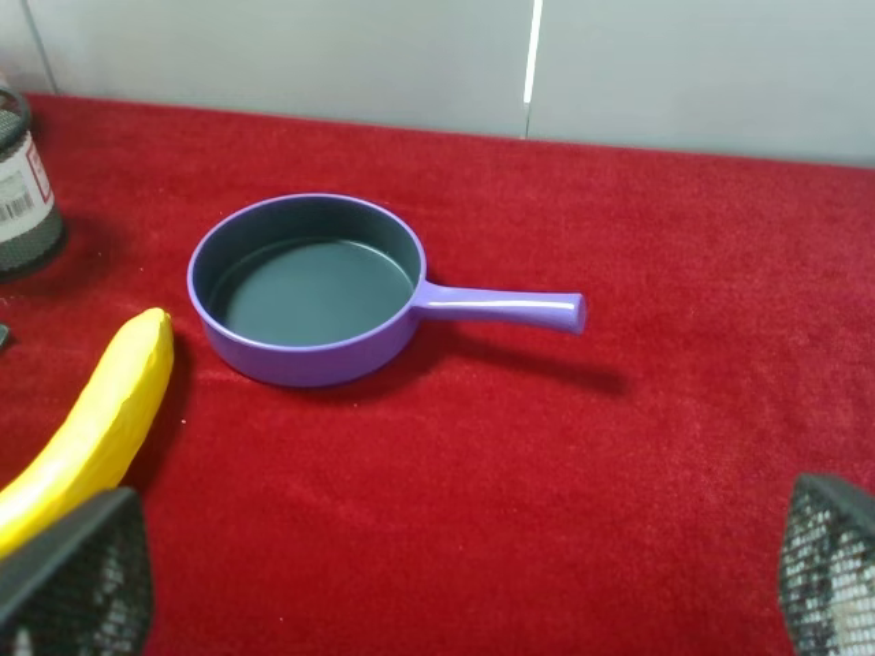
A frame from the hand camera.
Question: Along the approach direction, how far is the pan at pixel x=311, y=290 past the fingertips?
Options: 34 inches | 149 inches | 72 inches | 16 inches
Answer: 16 inches

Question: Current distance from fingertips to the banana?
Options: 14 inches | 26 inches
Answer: 14 inches

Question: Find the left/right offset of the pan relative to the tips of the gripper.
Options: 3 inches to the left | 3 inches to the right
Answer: 3 inches to the left

